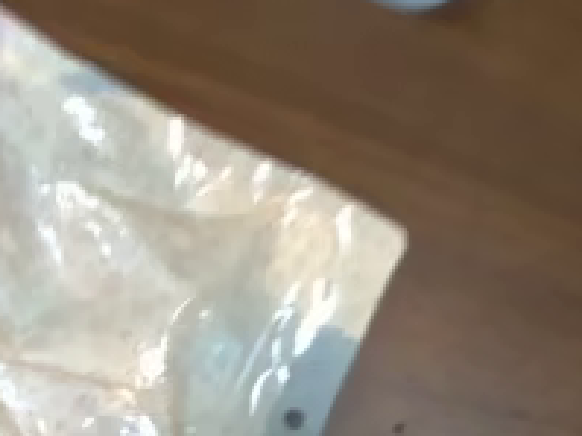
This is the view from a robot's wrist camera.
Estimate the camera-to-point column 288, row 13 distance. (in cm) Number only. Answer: 37.6
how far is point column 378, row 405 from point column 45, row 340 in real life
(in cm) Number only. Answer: 14.5
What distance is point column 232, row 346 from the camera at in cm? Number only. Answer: 32.9
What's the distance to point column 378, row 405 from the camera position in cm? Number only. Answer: 38.2
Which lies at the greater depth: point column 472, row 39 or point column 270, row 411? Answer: point column 472, row 39
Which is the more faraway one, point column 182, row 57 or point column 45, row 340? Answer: point column 182, row 57
